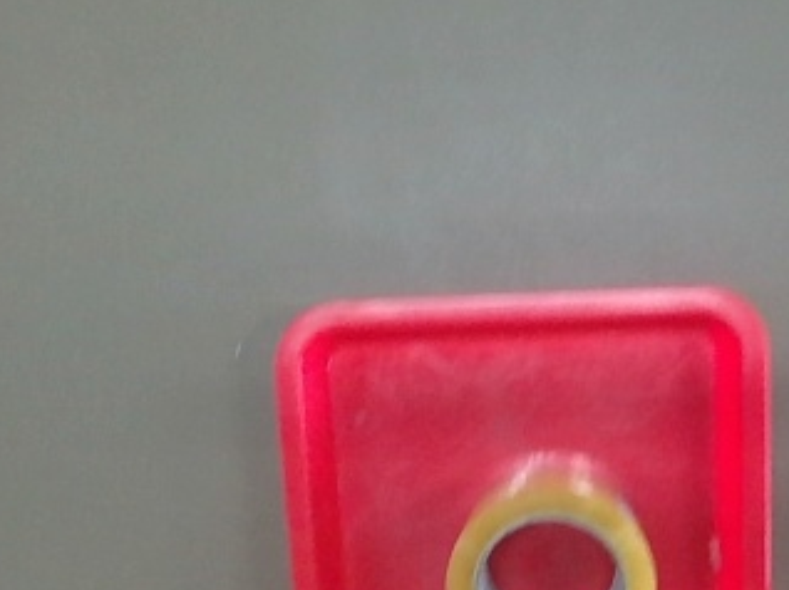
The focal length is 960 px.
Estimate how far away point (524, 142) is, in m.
0.525
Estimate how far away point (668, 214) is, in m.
0.530
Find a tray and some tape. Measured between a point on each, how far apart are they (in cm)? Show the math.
Tray: at (313, 568), depth: about 53.8 cm
Tape: at (552, 586), depth: about 56.4 cm
Gap in the image plane: about 13.4 cm
Depth gap = 56.4 - 53.8 = 2.6 cm
Total distance = sqrt(gap in the image plane^2 + depth gap^2) = sqrt(13.4^2 + 2.6^2) = 13.6 cm
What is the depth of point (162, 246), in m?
0.537
